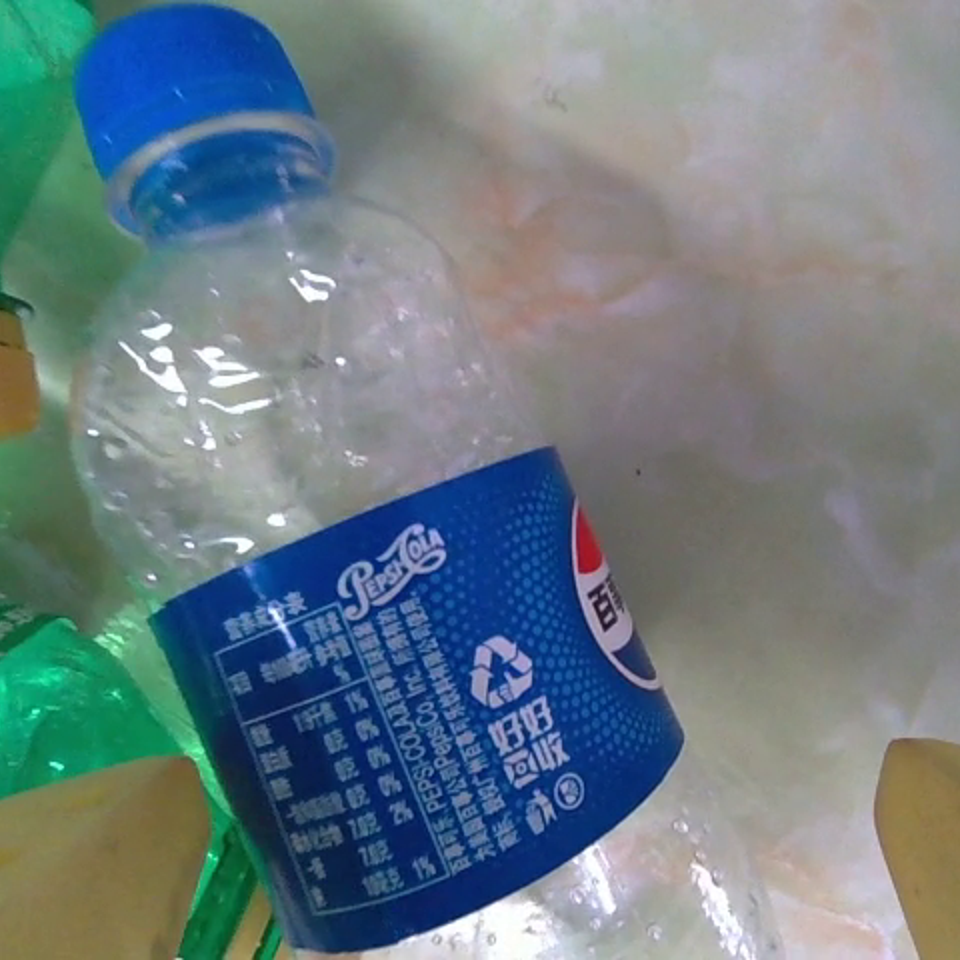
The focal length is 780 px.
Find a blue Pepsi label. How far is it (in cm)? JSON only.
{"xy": [421, 685], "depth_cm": 7.9}
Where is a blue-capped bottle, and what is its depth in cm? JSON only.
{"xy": [341, 515], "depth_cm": 8.3}
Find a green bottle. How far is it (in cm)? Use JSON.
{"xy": [3, 705], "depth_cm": 10.4}
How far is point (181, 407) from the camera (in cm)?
8.6
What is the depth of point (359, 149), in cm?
13.1
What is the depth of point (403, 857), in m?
0.077
